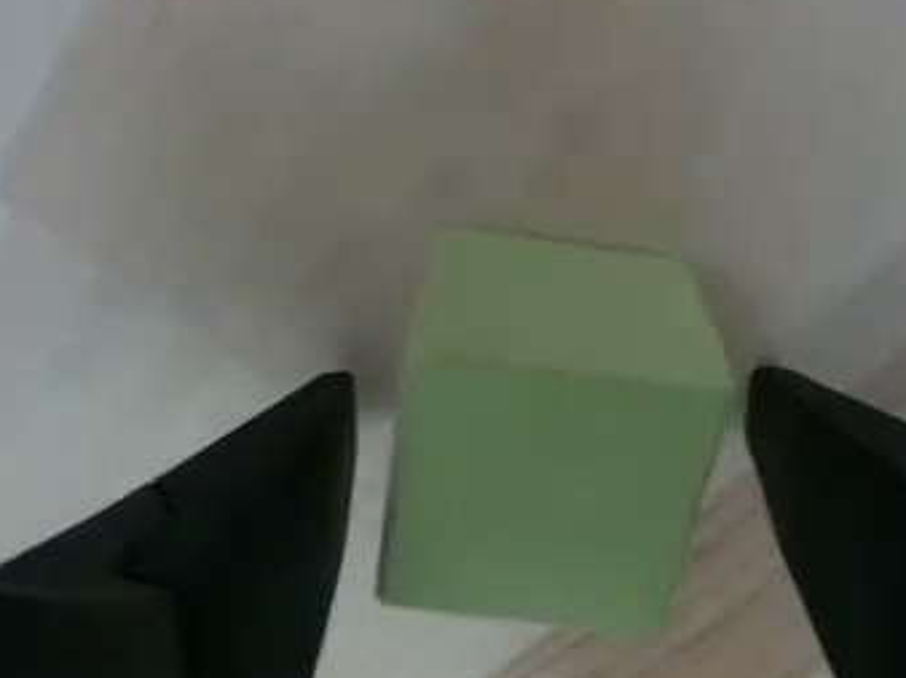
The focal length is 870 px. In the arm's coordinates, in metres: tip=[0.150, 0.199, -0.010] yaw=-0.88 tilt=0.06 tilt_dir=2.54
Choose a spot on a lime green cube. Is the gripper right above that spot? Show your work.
Lime green cube: at (553, 438)
Spot straight below the gripper: (555, 411)
Gap right in the picture ≈ -0.002 m
Gap up in the picture ≈ 0.009 m (measured in the arm's xy plane; from this camera angle, the point appears below the landing spot)
Picture right, in the arm's axes = (cos(yaw), sin(yaw)) = (cos(-0.88), sin(-0.88)) = (0.637, -0.771)
Picture up, in the arm's axes = (-sin(yaw), cos(yaw)) = (0.771, 0.637)
Move = gap right * picture right + gap up * picture up = -0.002 * (0.637, -0.771) + 0.009 * (0.771, 0.637) = (0.006, 0.007) m
New position = tip + move = (0.150, 0.199) + (0.006, 0.007) = (0.156, 0.206) m
Length of the move = sqrt(0.006^2 + 0.007^2) = 0.009 m
Lined up (within 0.02 m)? 0.009 < 0.02, so yes
